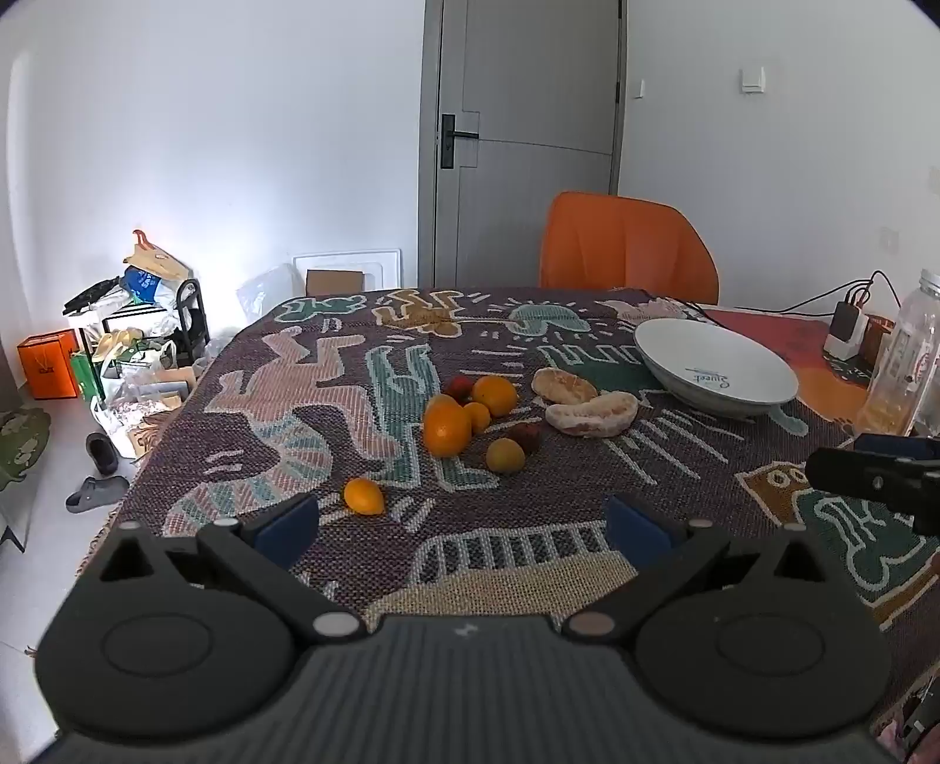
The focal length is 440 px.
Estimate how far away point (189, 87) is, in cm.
120.4
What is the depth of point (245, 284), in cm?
156.7
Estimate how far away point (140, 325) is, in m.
1.48
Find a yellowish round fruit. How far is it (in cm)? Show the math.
Pixel: (504, 455)
Edge pixels: (486, 456), (524, 456)
Span in the image = 524 - 486 = 38 px
Physical span ≈ 2.8 cm
Distance from the camera = focal length * physical span / span in the image = 440 * 2.8 / 38 = 32.4 cm
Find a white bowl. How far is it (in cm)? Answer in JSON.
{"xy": [716, 369], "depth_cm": 46.4}
